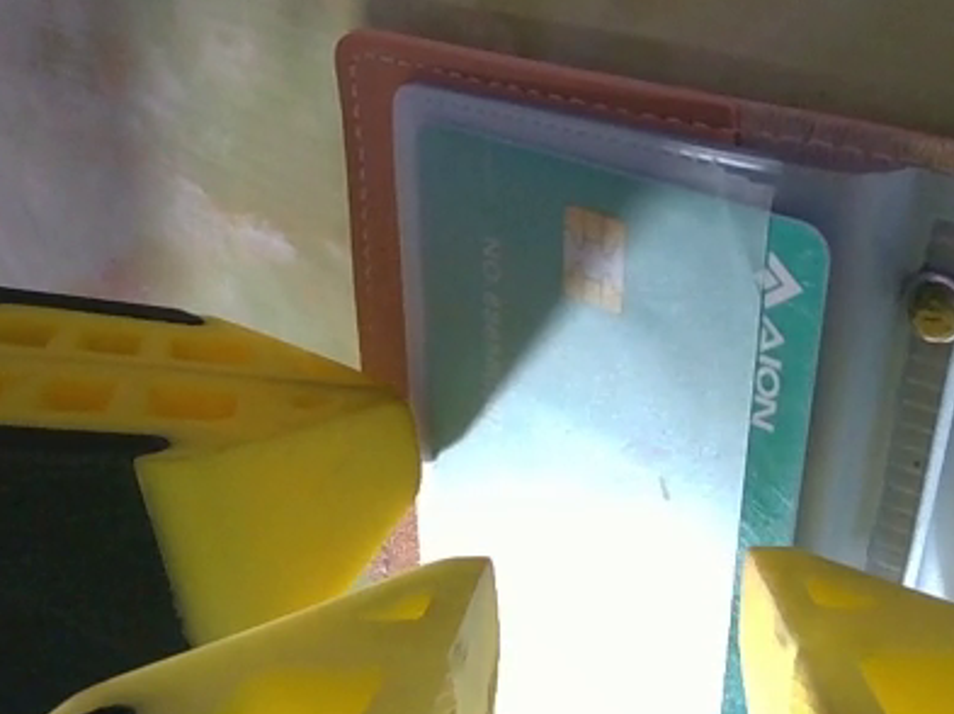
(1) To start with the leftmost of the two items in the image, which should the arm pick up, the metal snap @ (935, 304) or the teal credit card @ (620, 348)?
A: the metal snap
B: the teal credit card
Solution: B: the teal credit card
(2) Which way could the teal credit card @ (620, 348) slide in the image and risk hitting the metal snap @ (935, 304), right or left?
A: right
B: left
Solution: A: right
